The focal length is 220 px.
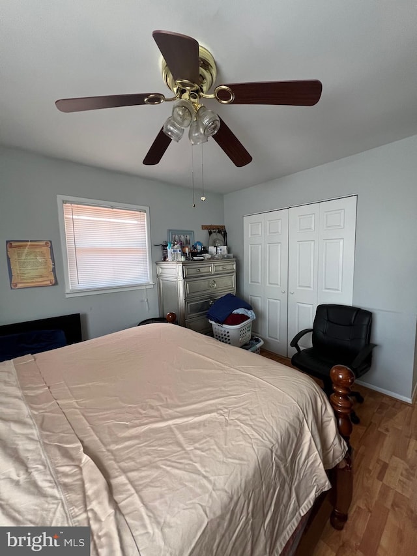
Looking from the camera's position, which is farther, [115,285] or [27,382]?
[115,285]

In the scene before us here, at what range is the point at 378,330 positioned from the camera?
2268 mm

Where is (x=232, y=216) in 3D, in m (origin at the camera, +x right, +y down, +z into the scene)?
(0.40, -1.04, 3.66)

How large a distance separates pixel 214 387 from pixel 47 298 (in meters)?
2.09

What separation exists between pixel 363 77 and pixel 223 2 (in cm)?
94

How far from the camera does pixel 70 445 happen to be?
0.77 metres

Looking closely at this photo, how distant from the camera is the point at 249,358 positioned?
138 centimetres

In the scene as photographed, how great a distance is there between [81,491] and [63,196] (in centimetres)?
254

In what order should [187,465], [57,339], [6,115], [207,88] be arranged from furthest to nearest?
[57,339], [6,115], [207,88], [187,465]

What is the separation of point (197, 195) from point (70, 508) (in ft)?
11.1

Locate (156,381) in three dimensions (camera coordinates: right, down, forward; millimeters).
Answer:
(-286, 565, 1174)

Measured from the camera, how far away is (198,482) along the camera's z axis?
0.64 meters

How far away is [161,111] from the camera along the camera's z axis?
153 centimetres

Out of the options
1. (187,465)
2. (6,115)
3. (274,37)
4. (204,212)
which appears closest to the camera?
(187,465)

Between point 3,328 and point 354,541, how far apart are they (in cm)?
295

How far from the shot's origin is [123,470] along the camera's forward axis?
0.68 meters

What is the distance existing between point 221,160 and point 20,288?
2.41m

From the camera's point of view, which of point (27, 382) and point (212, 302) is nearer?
point (27, 382)

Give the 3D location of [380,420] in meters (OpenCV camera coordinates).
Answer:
(1.54, 1.28, 1.93)

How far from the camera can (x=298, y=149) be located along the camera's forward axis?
214cm

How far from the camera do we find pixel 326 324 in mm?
2426

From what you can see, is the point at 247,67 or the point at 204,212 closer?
the point at 247,67

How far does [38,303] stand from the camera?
86.7 inches
